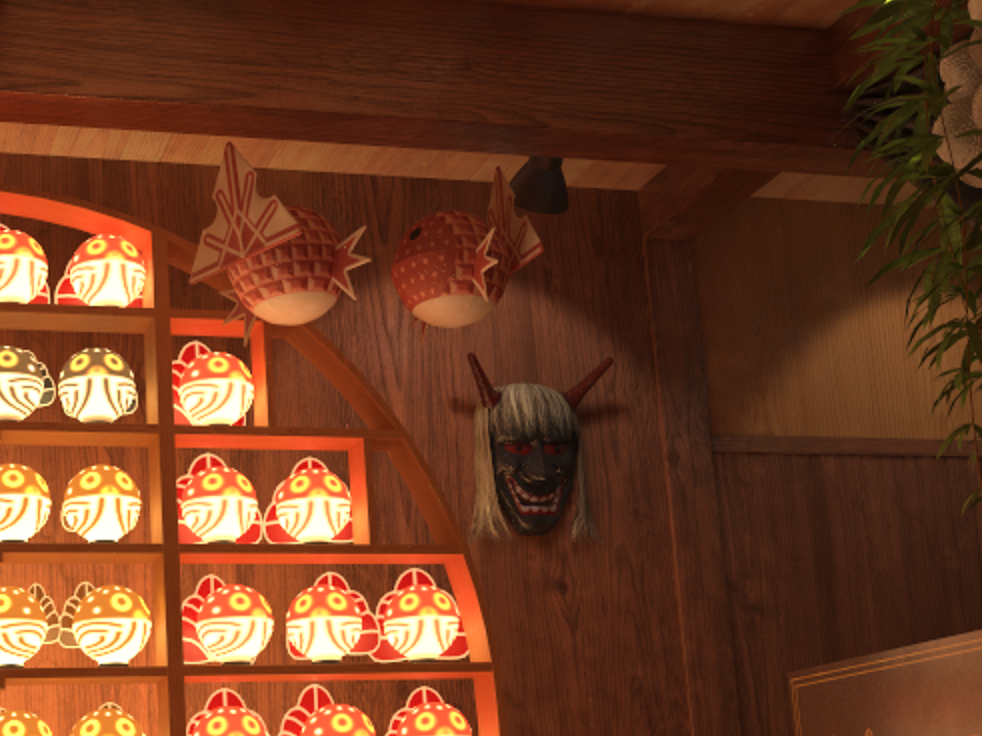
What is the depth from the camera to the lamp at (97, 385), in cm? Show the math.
Edge pixels: (56, 386), (136, 386)
Real size across the view ≈ 14.5 cm
Size in the image = 136 − 56 = 80 px
Focal length ≈ 1770 px
Distance from the camera = focal length × real size / size in the image = 1770 × 14.5 / 80 = 320.8 cm
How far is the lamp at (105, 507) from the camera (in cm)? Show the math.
Edge pixels: (61, 505), (141, 505)
Real size across the view ≈ 14.4 cm
Size in the image = 141 − 61 = 80 px
Distance from the camera = focal length × real size / size in the image = 1770 × 14.4 / 80 = 318.6 cm
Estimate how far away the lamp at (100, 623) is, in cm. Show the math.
Edge pixels: (60, 623), (152, 623)
Real size across the view ≈ 16.5 cm
Size in the image = 152 − 60 = 92 px
Distance from the camera = focal length × real size / size in the image = 1770 × 16.5 / 92 = 317.4 cm
